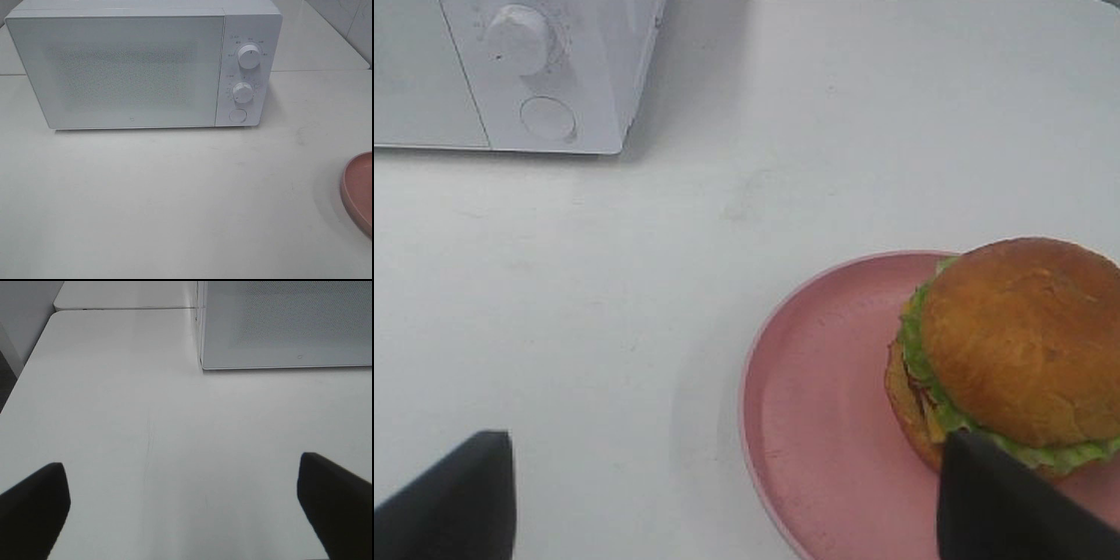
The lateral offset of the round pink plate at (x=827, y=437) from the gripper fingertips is 5.6 cm right.
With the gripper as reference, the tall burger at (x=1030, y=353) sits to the right.
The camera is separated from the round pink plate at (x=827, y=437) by 39.0 cm.
